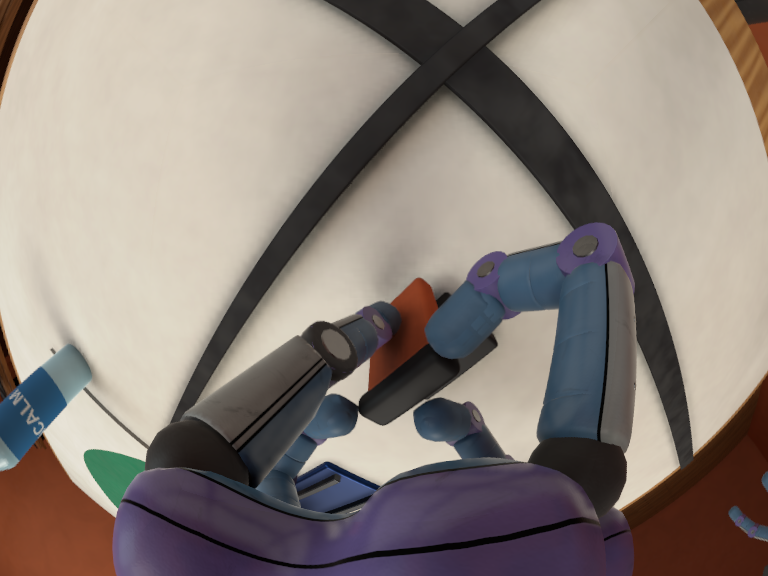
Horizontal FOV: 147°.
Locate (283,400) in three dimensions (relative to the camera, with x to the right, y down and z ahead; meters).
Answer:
(-0.025, 0.027, 0.067)

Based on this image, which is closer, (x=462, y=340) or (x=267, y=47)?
(x=462, y=340)

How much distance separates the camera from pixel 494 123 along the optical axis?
0.155 metres

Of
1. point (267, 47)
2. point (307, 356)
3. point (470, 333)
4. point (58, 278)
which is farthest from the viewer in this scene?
point (58, 278)

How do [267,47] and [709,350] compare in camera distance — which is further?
[709,350]

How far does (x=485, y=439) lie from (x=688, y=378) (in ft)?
1.267

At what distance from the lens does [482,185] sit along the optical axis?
182 mm

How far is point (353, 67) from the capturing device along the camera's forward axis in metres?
0.155

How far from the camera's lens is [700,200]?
0.160 meters

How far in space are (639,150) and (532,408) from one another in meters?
0.258

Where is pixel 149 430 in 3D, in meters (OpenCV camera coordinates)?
(-0.386, 0.235, 0.346)

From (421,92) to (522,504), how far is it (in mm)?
187

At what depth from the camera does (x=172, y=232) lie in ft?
0.680

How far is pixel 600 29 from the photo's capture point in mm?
120

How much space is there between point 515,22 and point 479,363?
0.267 meters

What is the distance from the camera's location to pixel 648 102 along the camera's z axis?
13.7 centimetres

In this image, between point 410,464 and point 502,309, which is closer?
point 502,309

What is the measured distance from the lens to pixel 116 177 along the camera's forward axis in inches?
7.35

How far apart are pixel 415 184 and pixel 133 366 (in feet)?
1.303

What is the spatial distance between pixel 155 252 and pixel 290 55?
0.661ft

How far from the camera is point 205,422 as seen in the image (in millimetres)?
50

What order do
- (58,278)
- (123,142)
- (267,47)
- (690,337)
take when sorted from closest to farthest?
1. (267,47)
2. (123,142)
3. (690,337)
4. (58,278)

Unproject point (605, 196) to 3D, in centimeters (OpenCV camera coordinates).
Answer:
(15.7, -6.5, 16.5)
